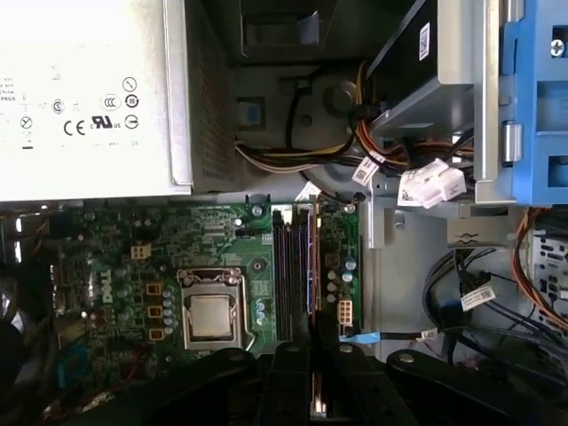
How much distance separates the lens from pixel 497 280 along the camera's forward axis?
294 mm

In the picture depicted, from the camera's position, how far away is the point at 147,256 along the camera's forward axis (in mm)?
274

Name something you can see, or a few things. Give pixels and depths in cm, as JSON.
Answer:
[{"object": "processor", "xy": [211, 314], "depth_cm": 27.6}]

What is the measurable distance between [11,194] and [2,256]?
11.8 centimetres

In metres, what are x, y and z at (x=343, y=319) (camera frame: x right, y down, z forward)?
(0.045, 0.079, 0.272)

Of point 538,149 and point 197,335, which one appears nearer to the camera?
point 538,149

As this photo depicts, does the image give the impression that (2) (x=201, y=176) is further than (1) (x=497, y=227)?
No

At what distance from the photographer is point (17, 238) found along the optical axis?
0.763ft

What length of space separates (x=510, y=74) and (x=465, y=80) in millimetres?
15

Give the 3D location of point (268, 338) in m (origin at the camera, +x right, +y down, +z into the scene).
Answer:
(-0.013, 0.098, 0.283)

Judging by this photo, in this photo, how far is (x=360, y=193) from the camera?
27.3 cm

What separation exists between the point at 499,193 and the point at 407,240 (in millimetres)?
169

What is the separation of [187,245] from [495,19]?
0.770 ft

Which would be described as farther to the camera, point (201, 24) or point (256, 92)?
point (256, 92)

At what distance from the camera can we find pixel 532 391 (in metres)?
0.256

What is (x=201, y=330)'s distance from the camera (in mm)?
277

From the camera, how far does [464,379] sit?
94mm

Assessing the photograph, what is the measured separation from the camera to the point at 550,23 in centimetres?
11.6
